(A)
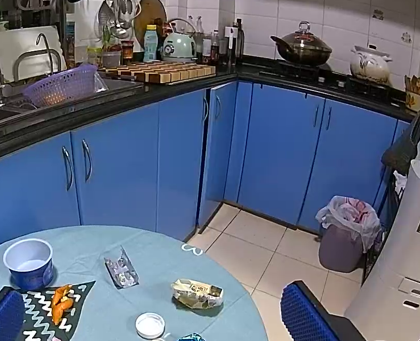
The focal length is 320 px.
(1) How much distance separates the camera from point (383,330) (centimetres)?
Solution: 96.7 cm
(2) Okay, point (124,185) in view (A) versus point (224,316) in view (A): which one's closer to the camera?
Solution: point (224,316) in view (A)
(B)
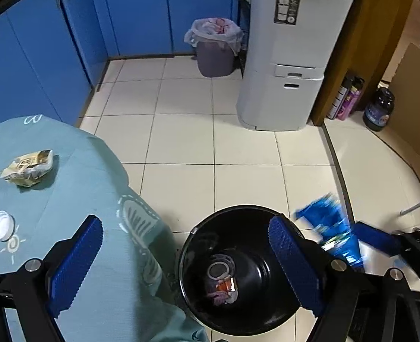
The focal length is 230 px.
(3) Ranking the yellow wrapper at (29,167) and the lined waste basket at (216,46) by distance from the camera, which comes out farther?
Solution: the lined waste basket
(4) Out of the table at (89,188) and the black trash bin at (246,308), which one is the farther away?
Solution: the black trash bin
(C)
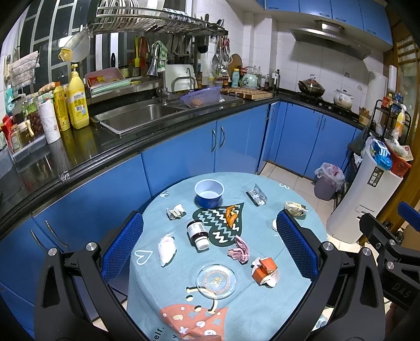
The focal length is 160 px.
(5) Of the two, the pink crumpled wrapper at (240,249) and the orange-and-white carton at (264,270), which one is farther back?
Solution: the pink crumpled wrapper
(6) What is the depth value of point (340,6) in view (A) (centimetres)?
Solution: 166.5 cm
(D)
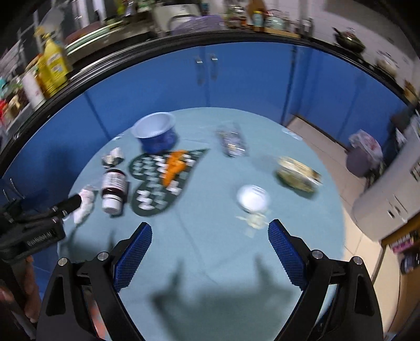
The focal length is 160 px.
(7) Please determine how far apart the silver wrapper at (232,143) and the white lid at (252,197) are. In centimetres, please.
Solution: 12.1 cm
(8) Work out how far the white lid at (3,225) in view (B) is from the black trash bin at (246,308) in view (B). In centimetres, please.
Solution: 49.8 cm
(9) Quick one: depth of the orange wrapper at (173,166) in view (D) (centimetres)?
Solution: 26.1 cm
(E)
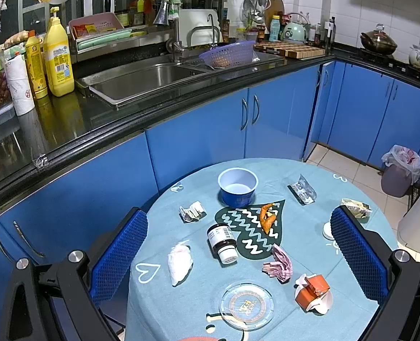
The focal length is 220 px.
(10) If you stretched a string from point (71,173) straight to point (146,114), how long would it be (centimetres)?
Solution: 19.7 cm
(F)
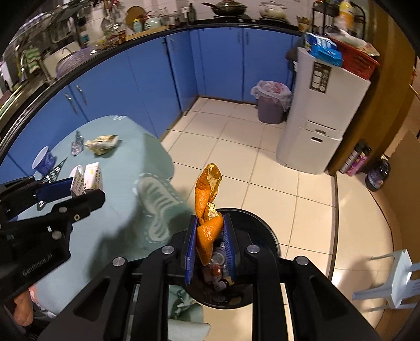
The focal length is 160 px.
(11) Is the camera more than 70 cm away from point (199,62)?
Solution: yes
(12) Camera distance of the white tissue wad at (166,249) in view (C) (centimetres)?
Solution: 32.3 cm
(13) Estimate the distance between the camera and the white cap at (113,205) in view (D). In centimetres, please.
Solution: 20.9 cm
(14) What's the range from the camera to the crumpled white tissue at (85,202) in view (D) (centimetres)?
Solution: 22.5 cm
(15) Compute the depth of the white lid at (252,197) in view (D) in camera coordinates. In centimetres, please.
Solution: 22.4 cm
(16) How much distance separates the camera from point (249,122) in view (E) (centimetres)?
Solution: 75.5 cm
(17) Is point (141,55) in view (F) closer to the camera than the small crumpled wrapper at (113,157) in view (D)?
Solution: no
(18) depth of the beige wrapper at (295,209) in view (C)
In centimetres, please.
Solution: 41.4 cm
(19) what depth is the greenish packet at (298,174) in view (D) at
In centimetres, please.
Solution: 20.6 cm
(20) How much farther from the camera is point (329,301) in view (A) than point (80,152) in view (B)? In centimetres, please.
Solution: 99.3 cm
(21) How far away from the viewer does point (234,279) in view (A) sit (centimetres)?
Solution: 51.6 cm
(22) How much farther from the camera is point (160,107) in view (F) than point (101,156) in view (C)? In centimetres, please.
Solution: 68.0 cm
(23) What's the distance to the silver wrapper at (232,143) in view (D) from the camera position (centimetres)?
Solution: 29.8 cm
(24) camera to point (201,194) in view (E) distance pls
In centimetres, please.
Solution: 51.5 cm
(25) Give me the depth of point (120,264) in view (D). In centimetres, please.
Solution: 6.3 cm
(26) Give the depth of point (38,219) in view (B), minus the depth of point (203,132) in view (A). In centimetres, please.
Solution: -115.5 cm
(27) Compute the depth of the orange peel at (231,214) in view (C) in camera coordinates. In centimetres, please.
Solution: 43.8 cm
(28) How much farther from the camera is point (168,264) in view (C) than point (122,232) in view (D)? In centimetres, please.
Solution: 10.2 cm
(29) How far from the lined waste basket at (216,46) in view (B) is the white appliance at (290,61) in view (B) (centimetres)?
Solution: 50.2 cm
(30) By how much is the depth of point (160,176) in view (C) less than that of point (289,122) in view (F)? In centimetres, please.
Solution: 23.7 cm
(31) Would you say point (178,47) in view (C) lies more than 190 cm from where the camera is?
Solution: no
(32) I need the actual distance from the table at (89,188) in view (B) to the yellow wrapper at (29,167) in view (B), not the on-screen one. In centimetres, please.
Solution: 7.8 cm
